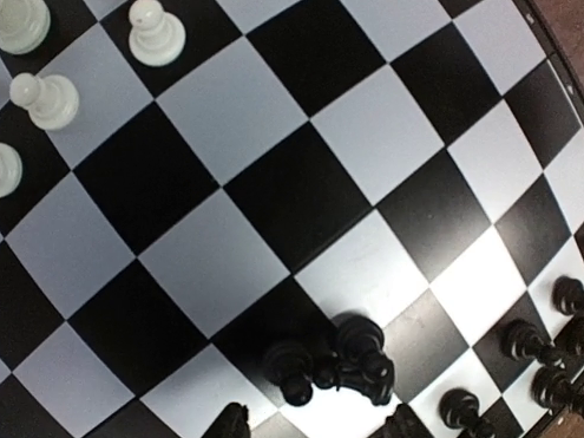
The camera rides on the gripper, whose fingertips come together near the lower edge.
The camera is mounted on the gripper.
Pointing the fingers straight at the board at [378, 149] calls for a shift of 1.8 centimetres to the right and 5.7 centimetres up.
Straight-line range from the fingertips to the black pawn at [553, 391]: 10.7 centimetres.
The approach-axis offset between the TCP and the board is 5.2 centimetres.
